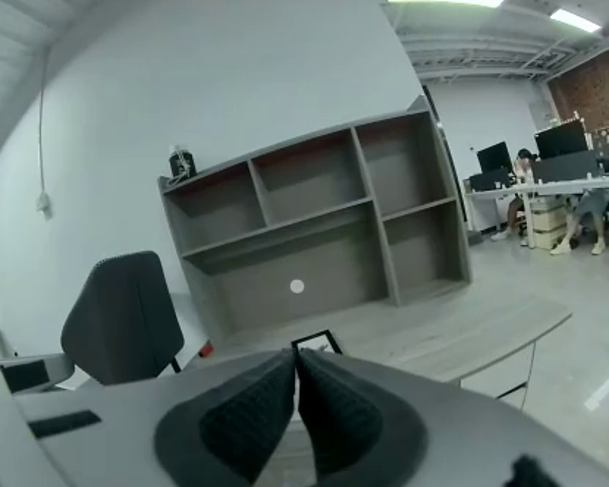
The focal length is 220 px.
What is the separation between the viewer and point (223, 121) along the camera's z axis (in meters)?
0.72

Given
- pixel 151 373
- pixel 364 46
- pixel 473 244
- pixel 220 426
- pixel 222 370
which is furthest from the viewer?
pixel 473 244

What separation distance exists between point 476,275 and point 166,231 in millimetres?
1143

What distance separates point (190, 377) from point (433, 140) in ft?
2.58

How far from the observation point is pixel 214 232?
0.76m

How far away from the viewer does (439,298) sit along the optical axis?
23.61 inches

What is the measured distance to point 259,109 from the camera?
2.320ft

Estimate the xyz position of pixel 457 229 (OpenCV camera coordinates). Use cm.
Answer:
(48.6, -4.4, 62.8)

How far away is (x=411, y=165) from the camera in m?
0.71

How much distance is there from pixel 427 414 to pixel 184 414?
0.219 ft

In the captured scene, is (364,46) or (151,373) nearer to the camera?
(151,373)

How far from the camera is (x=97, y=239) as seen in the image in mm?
803

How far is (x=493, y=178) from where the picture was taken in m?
2.53

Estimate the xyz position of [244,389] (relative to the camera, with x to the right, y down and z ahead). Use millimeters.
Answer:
(-21, 51, 67)

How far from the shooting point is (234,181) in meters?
0.74

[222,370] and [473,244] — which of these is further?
[473,244]

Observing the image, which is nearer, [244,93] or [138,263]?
[138,263]

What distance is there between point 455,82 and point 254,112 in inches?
180.89

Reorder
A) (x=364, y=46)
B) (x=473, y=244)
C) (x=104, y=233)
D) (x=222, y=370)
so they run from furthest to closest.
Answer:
(x=473, y=244), (x=104, y=233), (x=364, y=46), (x=222, y=370)

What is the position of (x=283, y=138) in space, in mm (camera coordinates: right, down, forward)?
(-69, -362, 716)

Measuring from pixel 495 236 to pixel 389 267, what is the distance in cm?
369.9

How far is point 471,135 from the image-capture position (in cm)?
322.9

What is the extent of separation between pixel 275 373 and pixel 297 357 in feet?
0.06
